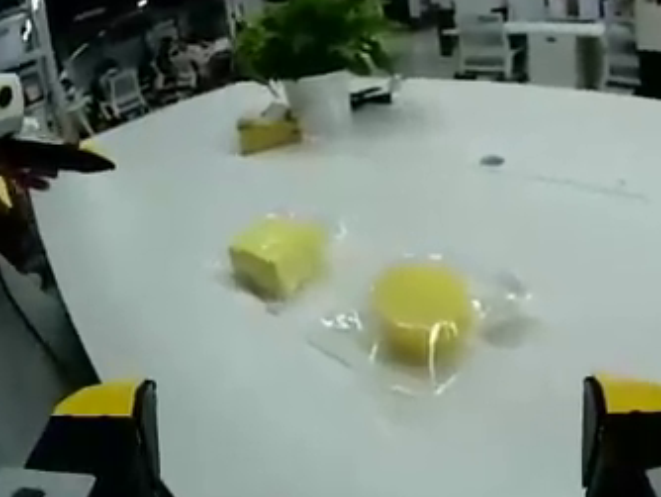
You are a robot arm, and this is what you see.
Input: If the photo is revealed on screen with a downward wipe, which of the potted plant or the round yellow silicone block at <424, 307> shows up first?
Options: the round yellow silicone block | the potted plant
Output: the potted plant
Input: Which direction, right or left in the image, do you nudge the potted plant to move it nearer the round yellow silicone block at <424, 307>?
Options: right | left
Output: right
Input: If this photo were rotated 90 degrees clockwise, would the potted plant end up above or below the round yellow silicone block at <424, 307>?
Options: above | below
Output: above
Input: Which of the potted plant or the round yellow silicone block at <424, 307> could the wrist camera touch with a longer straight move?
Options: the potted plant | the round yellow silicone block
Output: the potted plant
